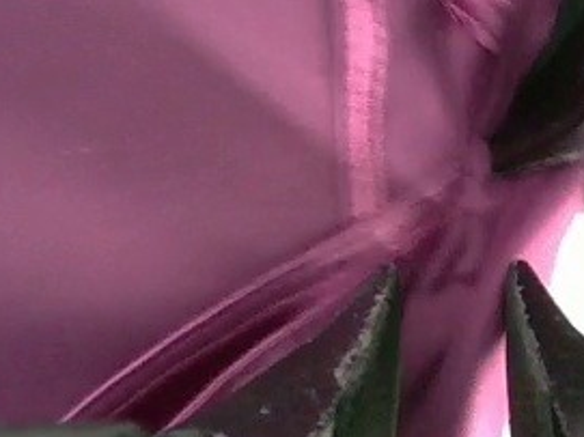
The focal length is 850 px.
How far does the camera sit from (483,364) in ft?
0.546

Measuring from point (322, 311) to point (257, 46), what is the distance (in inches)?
1.93

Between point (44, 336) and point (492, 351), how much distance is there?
8.3 cm

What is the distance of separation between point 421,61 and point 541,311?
0.220 feet

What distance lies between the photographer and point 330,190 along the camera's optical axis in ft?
0.520

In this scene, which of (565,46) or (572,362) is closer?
(572,362)

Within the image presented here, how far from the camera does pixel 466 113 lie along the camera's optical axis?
173mm

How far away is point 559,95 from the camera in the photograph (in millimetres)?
151

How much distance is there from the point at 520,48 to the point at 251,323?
79 mm

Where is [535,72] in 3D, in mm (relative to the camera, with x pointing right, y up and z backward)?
(50, 30, -167)

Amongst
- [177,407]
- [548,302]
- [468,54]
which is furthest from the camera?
[468,54]

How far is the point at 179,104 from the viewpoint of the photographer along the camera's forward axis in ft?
0.465

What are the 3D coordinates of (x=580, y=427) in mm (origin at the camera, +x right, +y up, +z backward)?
(27, -20, -77)

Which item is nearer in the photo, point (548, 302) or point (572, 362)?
point (572, 362)

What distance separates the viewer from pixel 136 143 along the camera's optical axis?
13.9cm

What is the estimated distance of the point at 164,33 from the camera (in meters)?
0.139

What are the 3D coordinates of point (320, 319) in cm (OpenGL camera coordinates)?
(0.5, -1.8, -15.7)

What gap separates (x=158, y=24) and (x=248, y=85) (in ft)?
0.060

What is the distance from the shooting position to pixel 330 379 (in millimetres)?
97

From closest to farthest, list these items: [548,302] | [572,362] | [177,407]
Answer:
[572,362], [548,302], [177,407]

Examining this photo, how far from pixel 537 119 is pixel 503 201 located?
2.4 centimetres

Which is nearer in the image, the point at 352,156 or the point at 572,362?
the point at 572,362

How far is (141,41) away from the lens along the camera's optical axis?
0.137 metres
